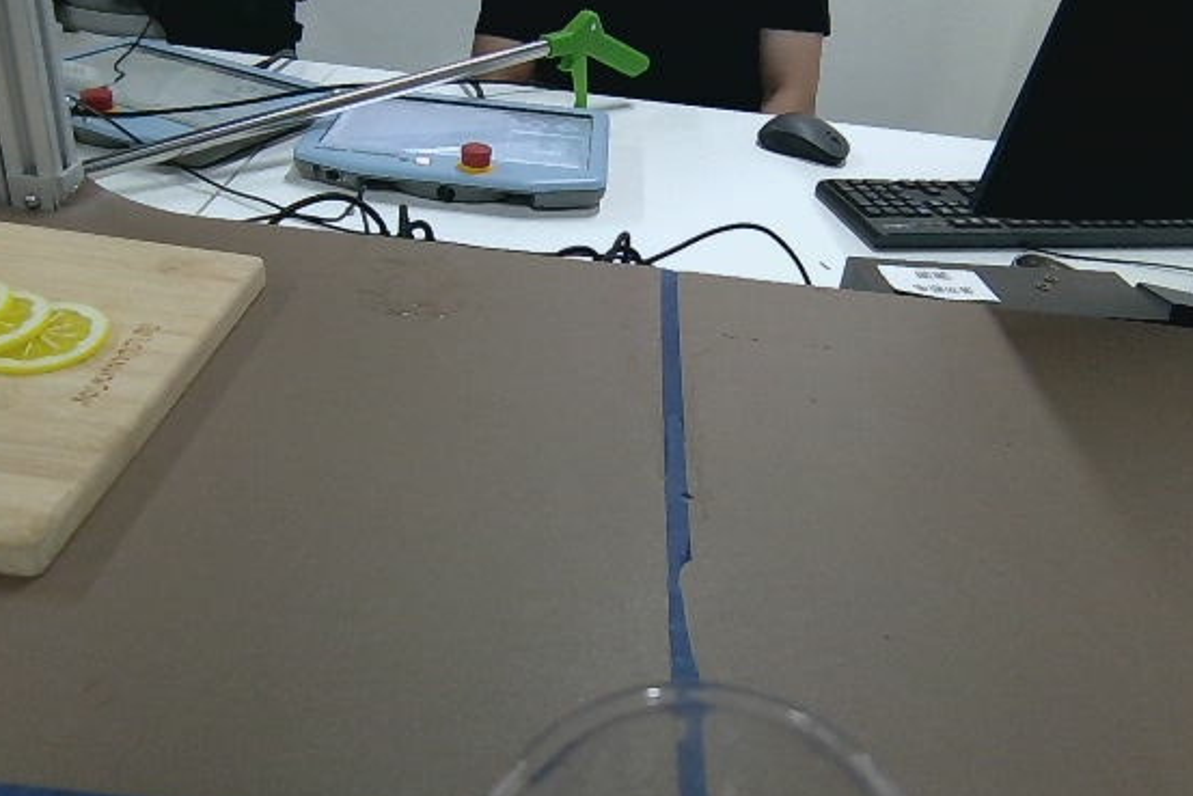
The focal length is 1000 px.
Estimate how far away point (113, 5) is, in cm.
150.8
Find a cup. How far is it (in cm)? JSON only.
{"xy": [678, 777], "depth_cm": 29.6}
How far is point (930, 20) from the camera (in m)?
2.401
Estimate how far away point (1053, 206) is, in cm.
68.8
